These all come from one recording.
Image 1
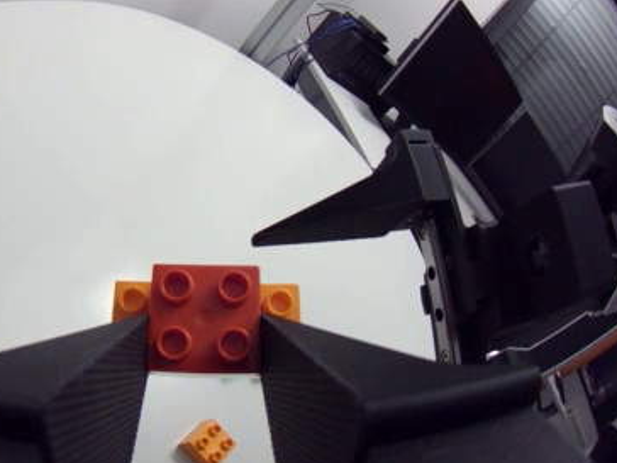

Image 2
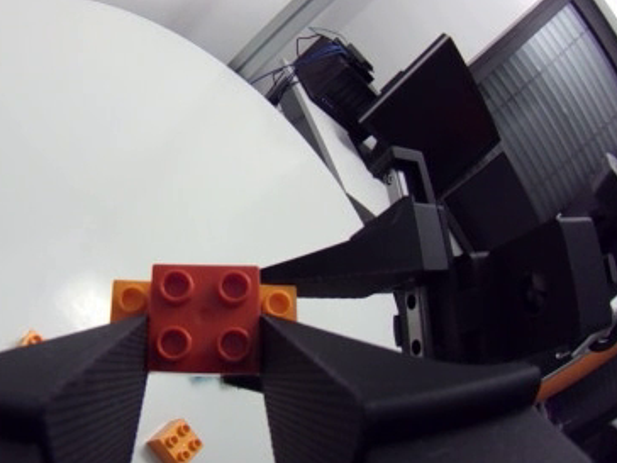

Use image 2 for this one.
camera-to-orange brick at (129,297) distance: 10.9 centimeters
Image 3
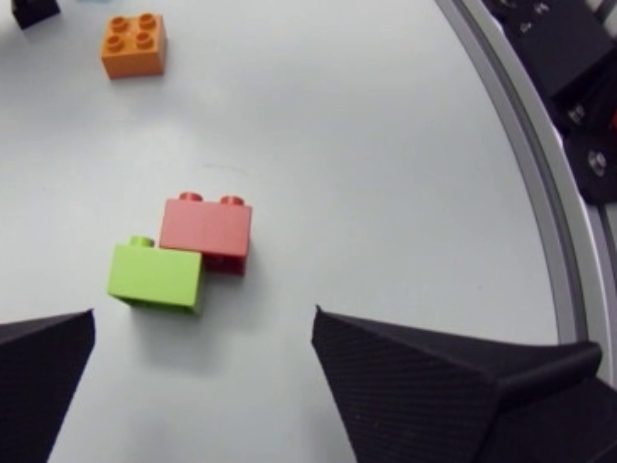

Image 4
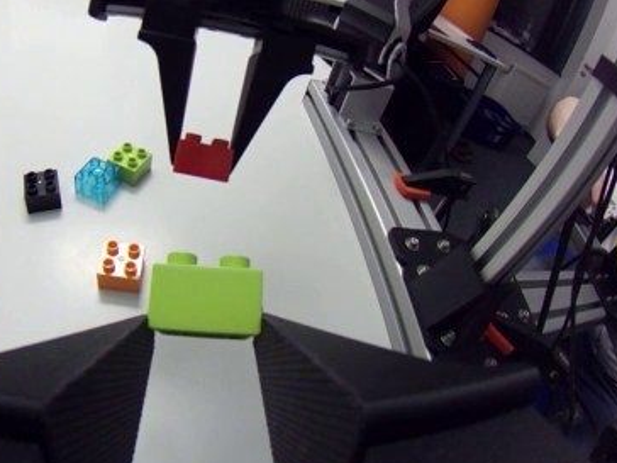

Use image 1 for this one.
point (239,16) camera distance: 111.5 centimeters
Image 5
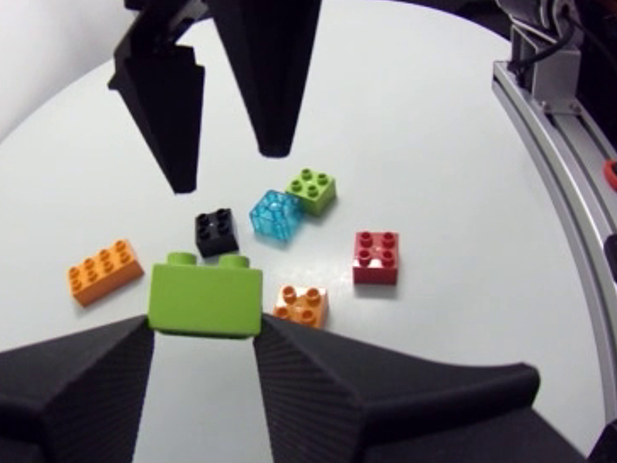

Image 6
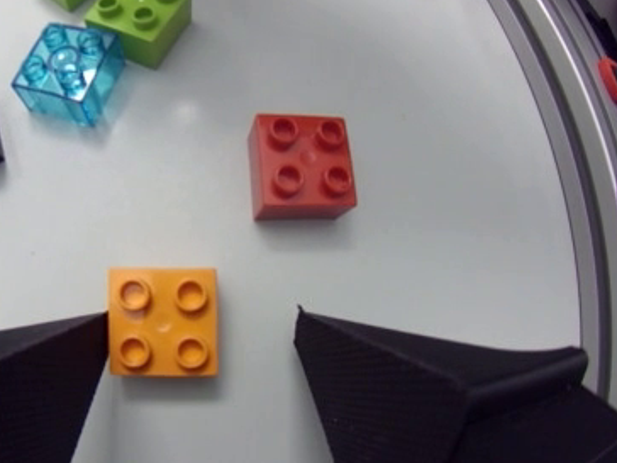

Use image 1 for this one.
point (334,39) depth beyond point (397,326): 65.1 centimeters
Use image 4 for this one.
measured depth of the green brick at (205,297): 10.6 centimeters
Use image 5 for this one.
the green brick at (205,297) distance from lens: 10.4 centimeters
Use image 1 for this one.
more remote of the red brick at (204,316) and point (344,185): point (344,185)
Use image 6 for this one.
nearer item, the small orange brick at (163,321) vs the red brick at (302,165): the small orange brick
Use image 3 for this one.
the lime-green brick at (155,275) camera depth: 12.1 centimeters
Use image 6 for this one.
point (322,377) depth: 10.7 centimeters
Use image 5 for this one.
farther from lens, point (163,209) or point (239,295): point (163,209)
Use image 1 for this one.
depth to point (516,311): 14.9 centimeters
